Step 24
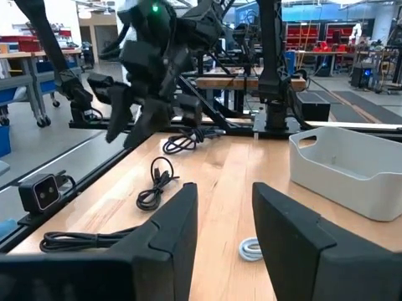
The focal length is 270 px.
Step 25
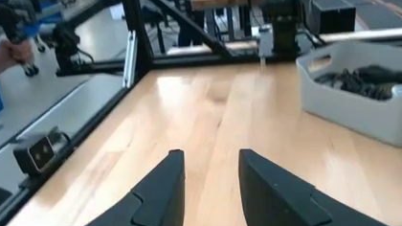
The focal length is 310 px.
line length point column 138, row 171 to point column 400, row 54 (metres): 0.44
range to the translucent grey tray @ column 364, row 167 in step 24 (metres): 0.51
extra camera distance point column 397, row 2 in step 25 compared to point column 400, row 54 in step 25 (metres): 3.33
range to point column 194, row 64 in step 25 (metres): 0.77
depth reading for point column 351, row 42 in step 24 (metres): 4.61
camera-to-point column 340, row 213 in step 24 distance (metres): 0.40
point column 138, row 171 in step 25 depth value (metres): 0.43
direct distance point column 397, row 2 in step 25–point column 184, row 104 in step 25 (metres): 4.25
